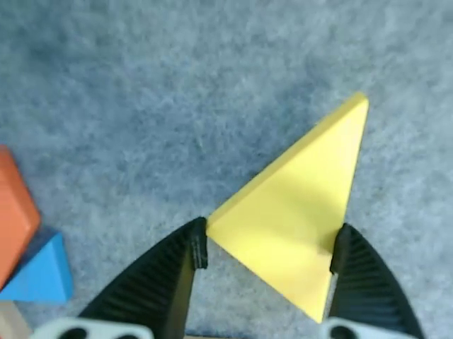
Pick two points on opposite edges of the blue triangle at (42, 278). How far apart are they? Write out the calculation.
True size ≈ 2.4 cm
Endpoints: (27, 263), (65, 301)
Apparent size = √((65 - 27)² + (301 - 263)²) = 54 px
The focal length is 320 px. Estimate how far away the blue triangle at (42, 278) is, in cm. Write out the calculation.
Distance = focal length × true size / apparent size = 320 × 2.4 / 54 = 14.2 cm
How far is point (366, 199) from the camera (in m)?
0.13
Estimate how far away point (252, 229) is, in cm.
11.3
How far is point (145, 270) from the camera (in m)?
0.09
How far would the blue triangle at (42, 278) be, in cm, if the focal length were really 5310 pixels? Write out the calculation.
Distance = focal length × true size / apparent size = 5310 × 2.4 / 54 = 236.0 cm
